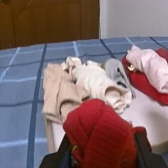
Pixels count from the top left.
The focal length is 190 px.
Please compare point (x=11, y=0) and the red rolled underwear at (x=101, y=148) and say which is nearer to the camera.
the red rolled underwear at (x=101, y=148)
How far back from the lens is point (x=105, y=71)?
Around 36.1 cm.
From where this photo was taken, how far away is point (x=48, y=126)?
The camera is 27.5 cm from point (x=48, y=126).
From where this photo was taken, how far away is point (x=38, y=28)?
It's 136.2 cm away.
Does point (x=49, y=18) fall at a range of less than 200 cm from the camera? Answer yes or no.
yes
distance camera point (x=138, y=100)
Its depth is about 35.4 cm.
